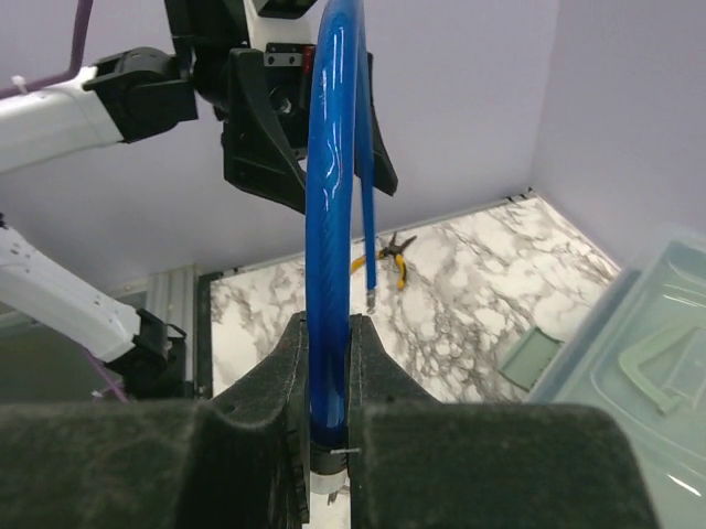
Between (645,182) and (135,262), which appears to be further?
(135,262)

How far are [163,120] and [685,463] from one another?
0.505m

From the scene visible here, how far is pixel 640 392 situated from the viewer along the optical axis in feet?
1.210

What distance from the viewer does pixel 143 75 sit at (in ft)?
1.156

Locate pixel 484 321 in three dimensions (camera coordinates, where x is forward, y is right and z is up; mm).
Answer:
(704, 209, -87)

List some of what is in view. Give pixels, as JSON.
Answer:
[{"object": "blue cable", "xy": [331, 165]}]

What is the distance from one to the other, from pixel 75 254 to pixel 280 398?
89.0 centimetres

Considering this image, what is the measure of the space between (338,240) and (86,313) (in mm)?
511

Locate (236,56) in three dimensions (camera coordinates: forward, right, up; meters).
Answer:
(0.286, -0.080, 0.141)

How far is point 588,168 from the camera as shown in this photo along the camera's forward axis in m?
0.776

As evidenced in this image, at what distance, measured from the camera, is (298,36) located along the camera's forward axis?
33.6cm

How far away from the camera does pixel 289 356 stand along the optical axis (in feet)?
0.340

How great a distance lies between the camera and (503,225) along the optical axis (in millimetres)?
867

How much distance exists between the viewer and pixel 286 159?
0.310 meters

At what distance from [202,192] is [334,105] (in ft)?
2.411

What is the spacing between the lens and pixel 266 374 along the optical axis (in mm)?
93

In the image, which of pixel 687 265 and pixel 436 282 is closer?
pixel 687 265

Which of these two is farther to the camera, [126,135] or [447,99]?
[447,99]
